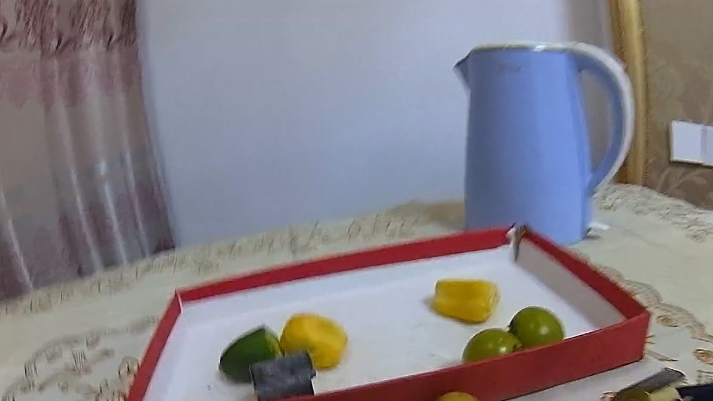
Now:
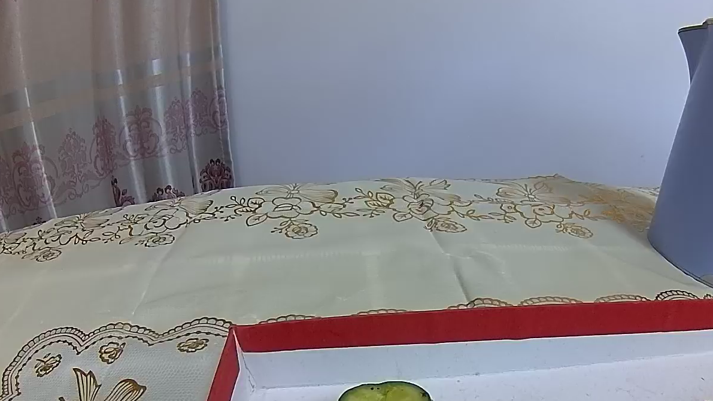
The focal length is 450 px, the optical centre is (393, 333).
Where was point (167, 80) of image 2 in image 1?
[113, 178]
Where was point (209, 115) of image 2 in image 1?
[152, 204]
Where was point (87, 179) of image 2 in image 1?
[57, 268]
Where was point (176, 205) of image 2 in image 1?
[127, 269]
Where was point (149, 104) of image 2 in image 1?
[101, 200]
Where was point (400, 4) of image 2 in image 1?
[293, 86]
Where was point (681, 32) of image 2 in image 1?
[457, 67]
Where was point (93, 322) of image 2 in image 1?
[80, 333]
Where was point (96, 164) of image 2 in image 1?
[64, 254]
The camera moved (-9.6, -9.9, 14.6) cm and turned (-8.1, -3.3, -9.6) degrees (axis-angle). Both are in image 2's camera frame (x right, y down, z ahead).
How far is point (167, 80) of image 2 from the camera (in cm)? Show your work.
In image 1: (113, 178)
Lens distortion: too large to triangulate
Depth by eye ~ 84.1 cm
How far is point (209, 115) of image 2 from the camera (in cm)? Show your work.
In image 1: (152, 204)
Lens distortion: too large to triangulate
Depth by eye ~ 100.2 cm
